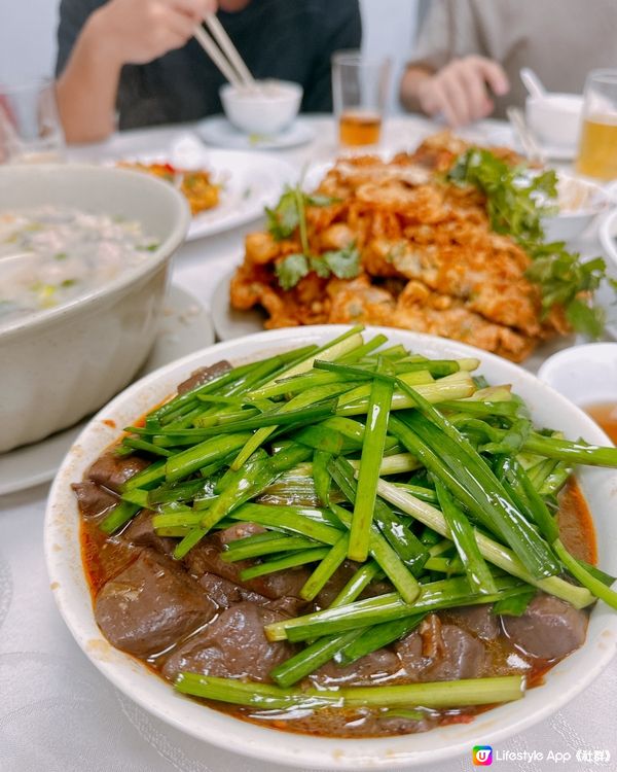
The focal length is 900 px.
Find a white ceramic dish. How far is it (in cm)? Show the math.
Position in the image: (257, 317)
Edge pixels: (214, 314), (615, 332)
Apparent span = √((615 − 214)² + (332 − 314)²) = 401 px
Real span ≈ 29.8 cm
Distance from the camera = focal length × real span / apparent span = 900 × 29.8 / 401 = 66.9 cm
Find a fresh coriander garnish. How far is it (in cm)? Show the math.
Position in the image: (530, 234)
Edge pixels: (472, 147), (602, 328)
Apparent span = √((602 − 472)² + (328 − 147)²) = 223 px
Real span ≈ 16.7 cm
Distance from the camera = focal length × real span / apparent span = 900 × 16.7 / 223 = 67.4 cm
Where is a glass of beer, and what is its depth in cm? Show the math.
Position in the image: (359, 97)
Edge pixels: (358, 50), (360, 145)
Apparent span = √((360 − 358)² + (145 − 50)²) = 95 px
Real span ≈ 10.7 cm
Distance from the camera = focal length × real span / apparent span = 900 × 10.7 / 95 = 101.4 cm
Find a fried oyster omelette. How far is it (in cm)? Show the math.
Position in the image: (398, 256)
Edge pixels: (247, 238), (561, 309)
Apparent span = √((561 − 247)² + (309 − 238)²) = 322 px
Real span ≈ 23.8 cm
Distance from the camera = focal length × real span / apparent span = 900 × 23.8 / 322 = 66.5 cm
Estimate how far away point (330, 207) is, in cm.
68.1
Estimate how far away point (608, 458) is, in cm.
48.3
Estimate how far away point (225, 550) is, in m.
0.463
